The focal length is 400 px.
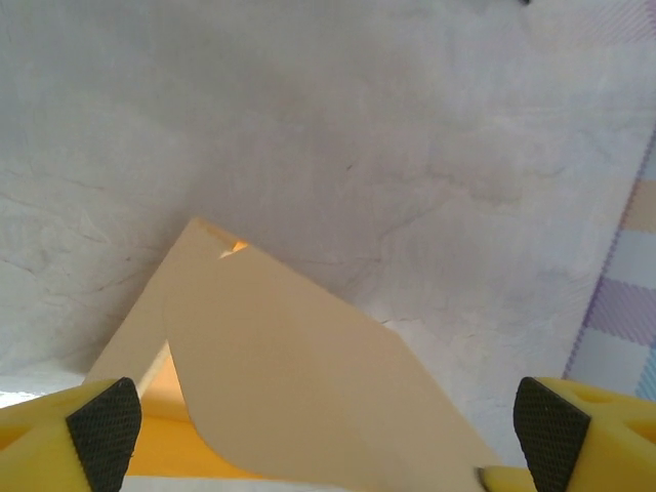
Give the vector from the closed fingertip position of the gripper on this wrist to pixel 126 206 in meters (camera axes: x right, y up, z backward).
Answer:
(-0.092, 0.054, -0.094)

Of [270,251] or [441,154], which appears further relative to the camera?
[441,154]

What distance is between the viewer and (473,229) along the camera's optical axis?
367mm

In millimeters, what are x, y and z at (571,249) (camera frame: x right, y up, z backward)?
(323, -3, -518)

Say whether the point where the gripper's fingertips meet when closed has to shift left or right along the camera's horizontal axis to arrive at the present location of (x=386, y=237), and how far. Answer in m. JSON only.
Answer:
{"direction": "right", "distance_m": 0.047}

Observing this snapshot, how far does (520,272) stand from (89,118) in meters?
0.43

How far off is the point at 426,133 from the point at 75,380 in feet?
0.89

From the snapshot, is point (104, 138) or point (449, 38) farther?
point (449, 38)

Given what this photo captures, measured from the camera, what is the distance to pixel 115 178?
18.2 cm

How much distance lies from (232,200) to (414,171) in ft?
0.48

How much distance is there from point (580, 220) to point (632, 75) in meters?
0.20

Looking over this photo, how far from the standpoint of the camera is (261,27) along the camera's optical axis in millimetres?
206

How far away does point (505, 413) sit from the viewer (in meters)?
0.51

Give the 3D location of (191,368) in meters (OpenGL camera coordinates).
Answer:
(-0.034, -0.031, -0.103)

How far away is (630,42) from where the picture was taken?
0.48m

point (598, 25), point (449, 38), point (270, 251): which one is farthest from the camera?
point (598, 25)

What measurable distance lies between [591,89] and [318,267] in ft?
1.34

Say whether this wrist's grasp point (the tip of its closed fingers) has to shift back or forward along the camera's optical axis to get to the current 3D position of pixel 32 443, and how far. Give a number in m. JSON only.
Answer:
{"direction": "back", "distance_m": 0.030}

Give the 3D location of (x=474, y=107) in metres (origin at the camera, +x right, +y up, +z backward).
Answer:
(0.124, 0.115, -0.328)

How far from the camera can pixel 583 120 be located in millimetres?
456

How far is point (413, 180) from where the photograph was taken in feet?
0.99

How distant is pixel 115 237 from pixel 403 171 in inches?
7.73

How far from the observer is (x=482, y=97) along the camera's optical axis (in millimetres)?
332

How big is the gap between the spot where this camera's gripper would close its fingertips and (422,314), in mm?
272

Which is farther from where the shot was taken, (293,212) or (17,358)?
(293,212)

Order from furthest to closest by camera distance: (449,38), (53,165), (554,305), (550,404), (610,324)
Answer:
1. (610,324)
2. (554,305)
3. (449,38)
4. (53,165)
5. (550,404)

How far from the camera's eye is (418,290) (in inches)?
13.33
